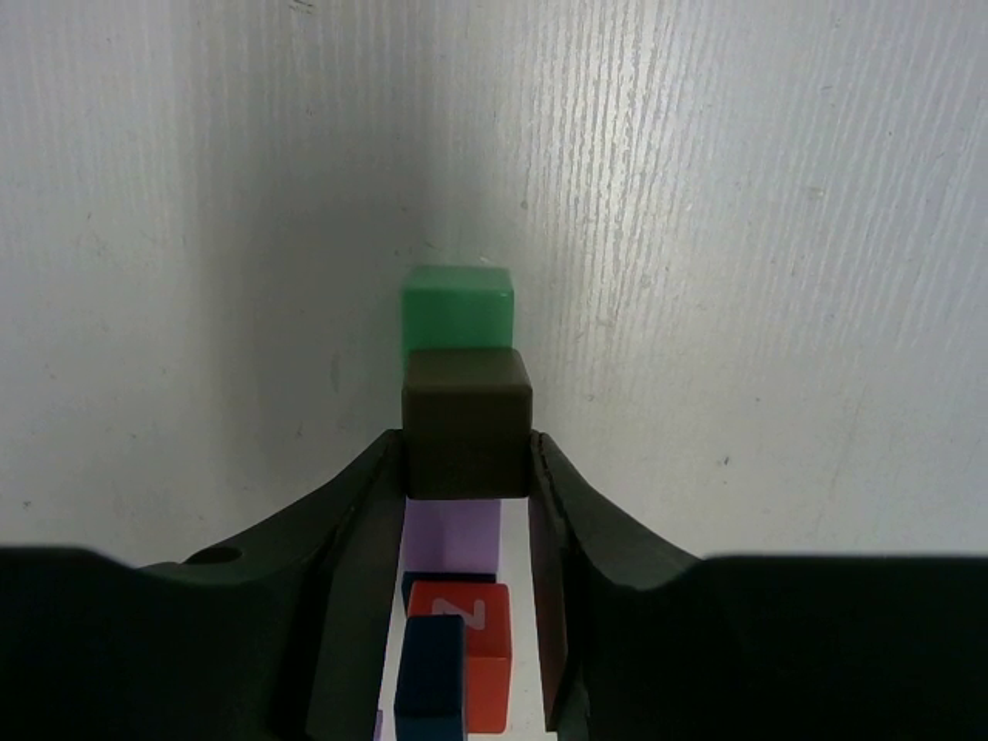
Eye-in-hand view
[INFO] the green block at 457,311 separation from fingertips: 35 mm
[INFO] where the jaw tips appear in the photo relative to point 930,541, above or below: above
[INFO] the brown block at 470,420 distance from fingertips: 12 mm
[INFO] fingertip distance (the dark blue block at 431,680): 53 mm
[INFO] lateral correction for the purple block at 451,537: 6 mm left
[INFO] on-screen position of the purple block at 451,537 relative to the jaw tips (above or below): below
